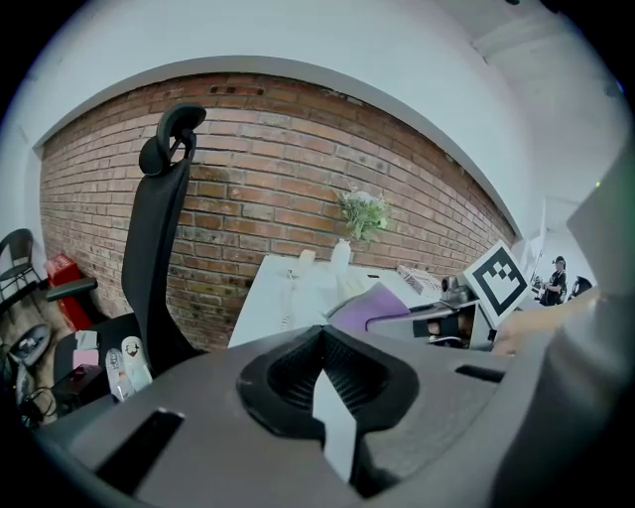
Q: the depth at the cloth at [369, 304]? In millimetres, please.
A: Approximately 186 mm
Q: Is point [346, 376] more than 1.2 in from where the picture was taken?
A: Yes
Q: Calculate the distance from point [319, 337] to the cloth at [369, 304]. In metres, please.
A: Approximately 0.110 m
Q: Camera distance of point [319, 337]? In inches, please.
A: Approximately 3.9 in
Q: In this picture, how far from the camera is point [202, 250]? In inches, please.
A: Approximately 20.0 in
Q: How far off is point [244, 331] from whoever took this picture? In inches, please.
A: Approximately 8.4 in
